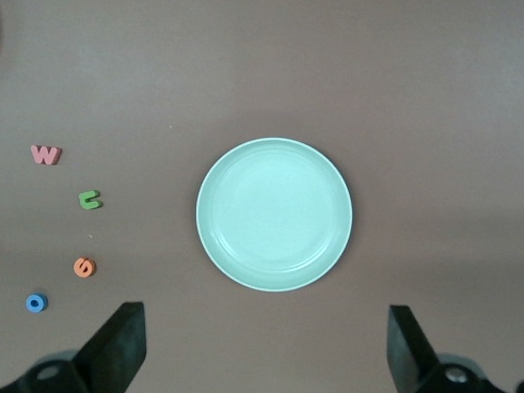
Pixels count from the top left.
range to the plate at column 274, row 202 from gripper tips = 379 mm
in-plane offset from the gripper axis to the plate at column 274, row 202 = 15 mm left, 34 mm down
